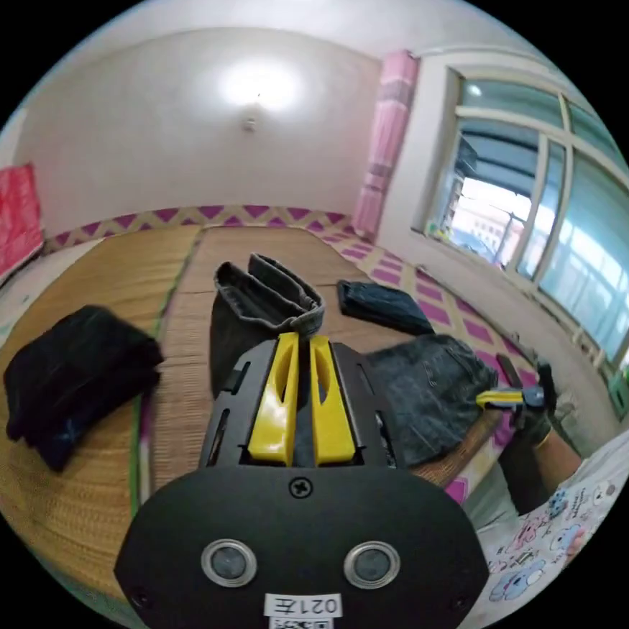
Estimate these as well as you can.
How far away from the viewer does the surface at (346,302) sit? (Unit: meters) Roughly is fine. 0.7
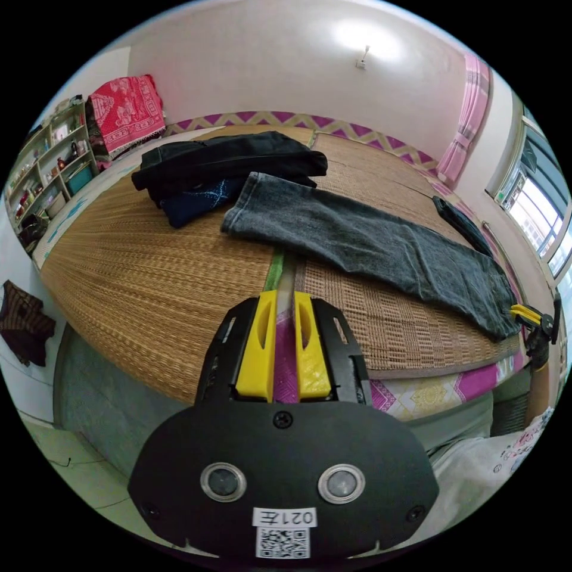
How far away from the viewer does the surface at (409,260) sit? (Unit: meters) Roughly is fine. 0.3
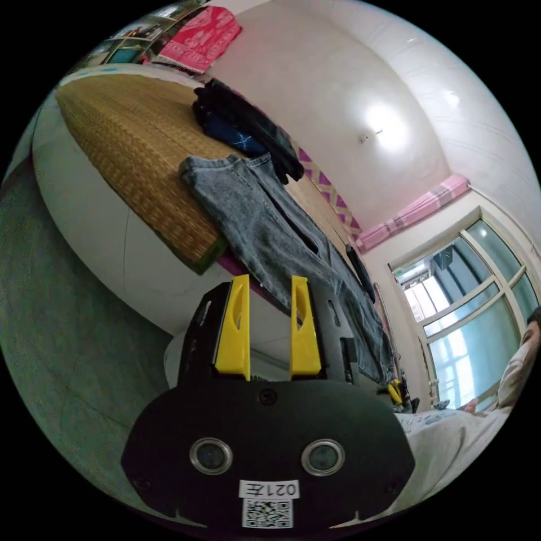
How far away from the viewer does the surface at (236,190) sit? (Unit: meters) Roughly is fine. 0.2
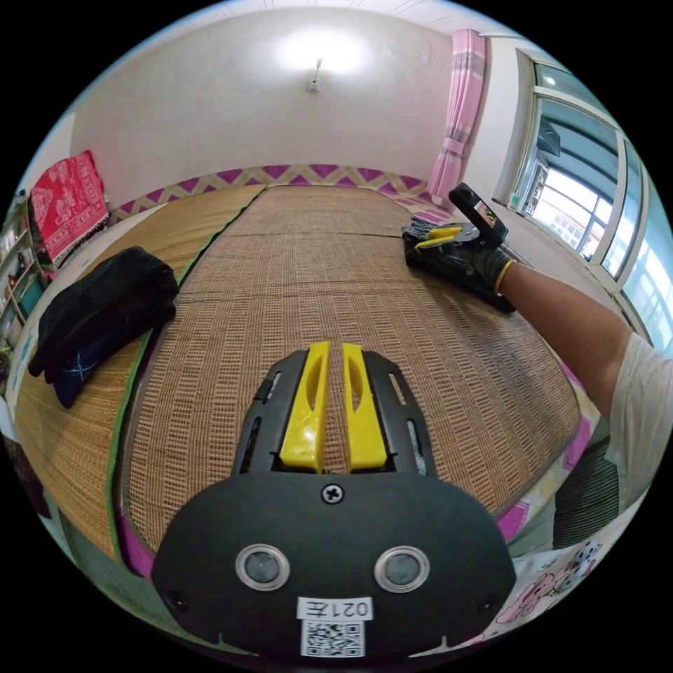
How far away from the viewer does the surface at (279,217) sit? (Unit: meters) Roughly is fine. 0.7
